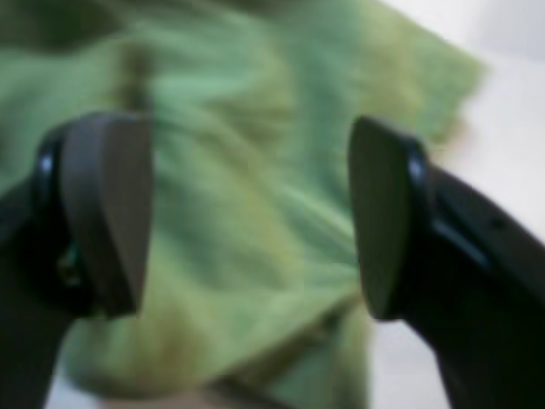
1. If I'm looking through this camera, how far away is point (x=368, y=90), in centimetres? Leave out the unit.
23.1
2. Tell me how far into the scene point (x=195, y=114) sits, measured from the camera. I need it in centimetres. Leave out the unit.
20.1
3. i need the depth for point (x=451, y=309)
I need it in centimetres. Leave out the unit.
8.1
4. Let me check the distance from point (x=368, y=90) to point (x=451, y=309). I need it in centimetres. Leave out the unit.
16.7
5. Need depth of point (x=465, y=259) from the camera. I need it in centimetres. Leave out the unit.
7.6
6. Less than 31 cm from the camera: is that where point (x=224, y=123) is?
yes
